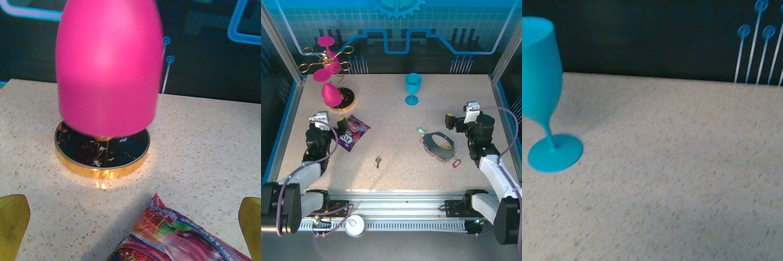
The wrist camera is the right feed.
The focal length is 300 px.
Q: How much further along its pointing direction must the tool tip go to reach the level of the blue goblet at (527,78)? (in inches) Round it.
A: 9 in or so.
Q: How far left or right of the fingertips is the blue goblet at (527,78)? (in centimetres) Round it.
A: Just about 12 cm left.
